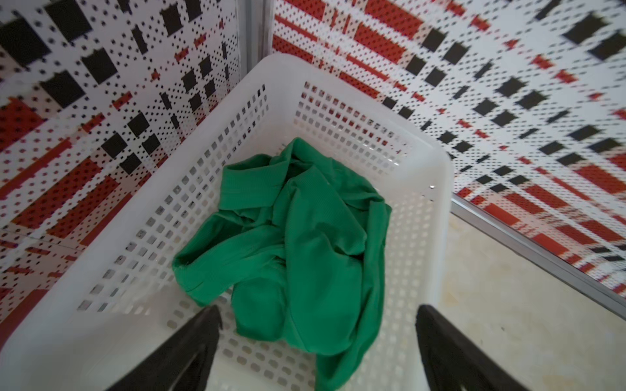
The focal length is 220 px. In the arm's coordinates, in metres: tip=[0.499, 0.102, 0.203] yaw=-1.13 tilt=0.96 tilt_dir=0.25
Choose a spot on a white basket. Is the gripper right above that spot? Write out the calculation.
White basket: pixel (338, 111)
Going straight down, the gripper lands at: (273, 315)
Gap right in the image ≈ 0.060 m
Gap up in the image ≈ 0.226 m
Image right, in the arm's axes = (cos(yaw), sin(yaw)) = (cos(-1.13), sin(-1.13)) = (0.427, -0.904)
Image up, in the arm's axes = (-sin(yaw), cos(yaw)) = (0.904, 0.427)
Move = gap right × image right + gap up × image up = 0.060 × (0.427, -0.904) + 0.226 × (0.904, 0.427) = (0.230, 0.042) m
Goal = tip + move = (0.499, 0.102) + (0.230, 0.042) = (0.729, 0.144) m
Distance to move = √(0.230² + 0.042²) = 0.234 m
Lined up (within 0.02 m)? 0.234 ≥ 0.02, so no
